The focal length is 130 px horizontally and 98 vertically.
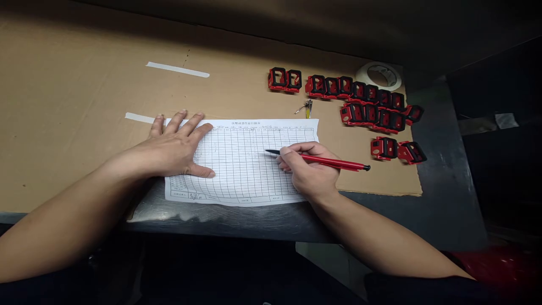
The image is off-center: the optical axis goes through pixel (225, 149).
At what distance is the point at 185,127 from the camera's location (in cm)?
22.3

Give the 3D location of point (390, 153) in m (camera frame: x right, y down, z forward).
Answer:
(0.340, 0.012, 0.276)

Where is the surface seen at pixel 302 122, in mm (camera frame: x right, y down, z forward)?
(155, -75, 274)

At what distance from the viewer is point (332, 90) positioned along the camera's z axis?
298mm

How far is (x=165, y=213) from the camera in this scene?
21.8cm

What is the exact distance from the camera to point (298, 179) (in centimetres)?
18.6

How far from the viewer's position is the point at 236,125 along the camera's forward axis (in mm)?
262

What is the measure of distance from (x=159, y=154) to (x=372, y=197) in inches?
16.20

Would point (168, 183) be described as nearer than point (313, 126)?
Yes

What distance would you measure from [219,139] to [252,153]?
71mm

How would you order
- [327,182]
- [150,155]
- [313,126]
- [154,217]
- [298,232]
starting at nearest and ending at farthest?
[150,155] → [327,182] → [154,217] → [298,232] → [313,126]

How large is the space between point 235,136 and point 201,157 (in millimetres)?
83

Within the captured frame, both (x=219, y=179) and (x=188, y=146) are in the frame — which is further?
(x=219, y=179)

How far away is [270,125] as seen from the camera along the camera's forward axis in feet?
0.878

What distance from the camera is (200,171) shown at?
21.2 centimetres

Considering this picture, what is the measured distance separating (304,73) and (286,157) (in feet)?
0.971

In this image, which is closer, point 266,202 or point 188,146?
point 188,146

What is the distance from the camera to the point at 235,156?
0.814ft

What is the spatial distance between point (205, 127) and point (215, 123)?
3.3cm

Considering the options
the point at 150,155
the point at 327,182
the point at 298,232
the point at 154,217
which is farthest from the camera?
the point at 298,232

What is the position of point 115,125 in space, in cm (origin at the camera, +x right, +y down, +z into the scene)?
(-19.6, -5.6, 23.5)

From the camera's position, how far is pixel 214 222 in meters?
0.225

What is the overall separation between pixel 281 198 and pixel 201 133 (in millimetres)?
211
